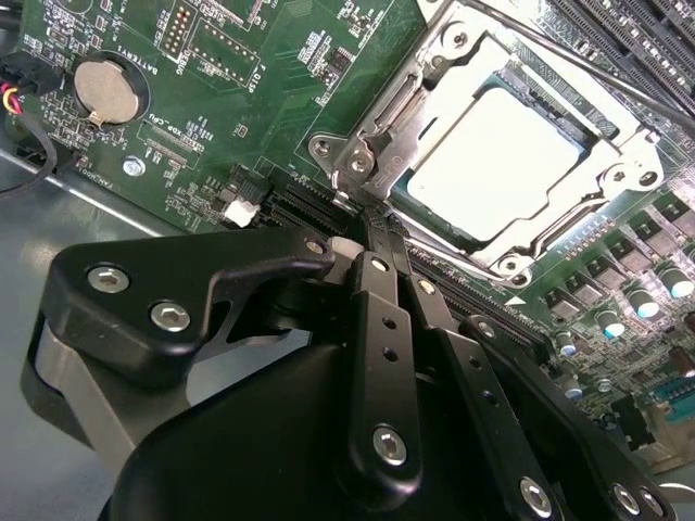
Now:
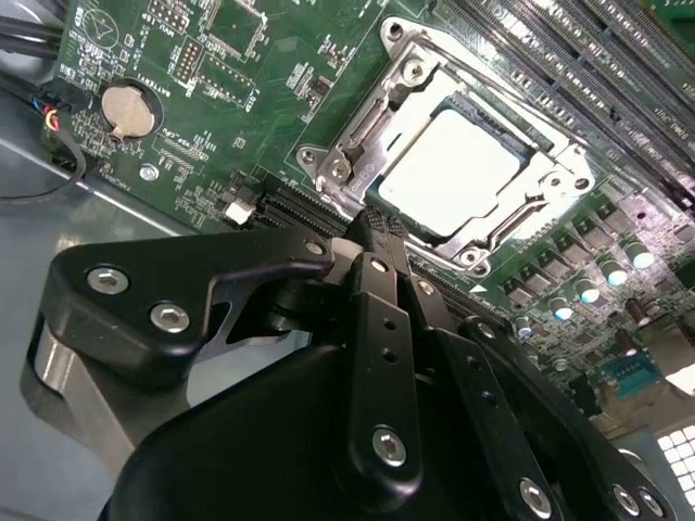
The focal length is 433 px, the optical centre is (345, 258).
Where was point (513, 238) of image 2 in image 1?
[561, 243]
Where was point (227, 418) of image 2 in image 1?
on the gripper
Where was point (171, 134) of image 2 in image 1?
[159, 120]
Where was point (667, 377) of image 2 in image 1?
out of view
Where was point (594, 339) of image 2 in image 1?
[644, 357]
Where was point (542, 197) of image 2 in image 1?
[601, 194]
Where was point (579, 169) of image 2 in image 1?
[647, 161]
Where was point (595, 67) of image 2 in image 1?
[682, 33]
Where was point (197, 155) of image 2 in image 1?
[190, 146]
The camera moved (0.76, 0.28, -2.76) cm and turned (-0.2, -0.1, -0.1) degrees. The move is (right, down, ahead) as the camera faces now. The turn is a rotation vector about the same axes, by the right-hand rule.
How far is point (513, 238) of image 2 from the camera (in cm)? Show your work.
Same point in image 1: (561, 243)
Lens distortion: small
Corrected for the turn = (561, 243) rotated by (0.2, 0.1, 0.1) degrees = (562, 242)
Parallax in x = 562 - 513 = 49 px
Pixels from centre = 562 - 345 = 217 px
Depth = (focal length · move right - pixels from centre · move ahead) / parallax = (433 · 0.76 - 217 · (-2.76)) / 49 = (329.08 - (-598.92)) / 49 = 928 / 49 = 18.9 cm
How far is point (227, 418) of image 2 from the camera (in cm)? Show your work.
Same point in image 1: it moves with the camera, so can't triangulate
Depth ≈ 6.3 cm
